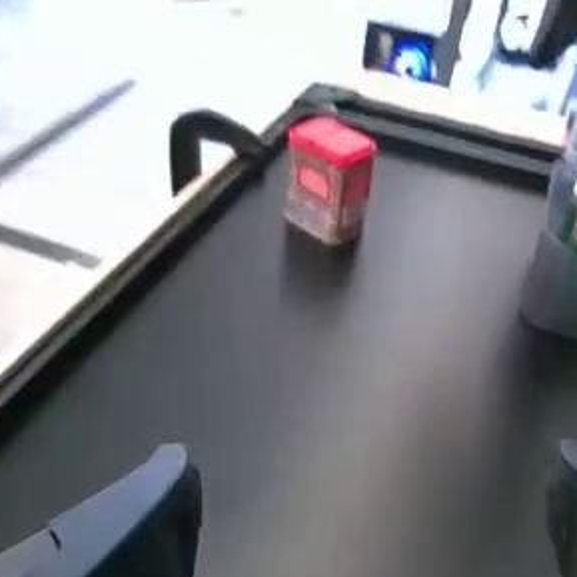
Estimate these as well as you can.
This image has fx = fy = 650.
In the real world, how wide is the lone red container?
1) 12.0 cm 2) 3.9 cm 3) 2.2 cm 4) 6.9 cm
4
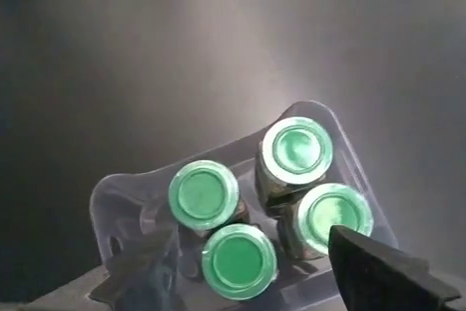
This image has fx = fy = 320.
In the real world, how wide is one of the green-lidded jars?
1) 8.3 cm 2) 4.4 cm
2
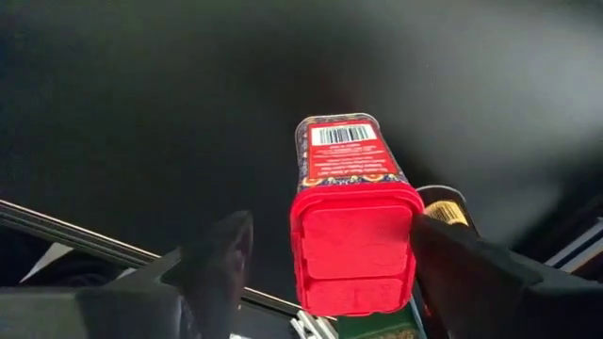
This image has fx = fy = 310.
In the real world, how wide is the red spice container?
1) 7.1 cm 2) 4.2 cm
2
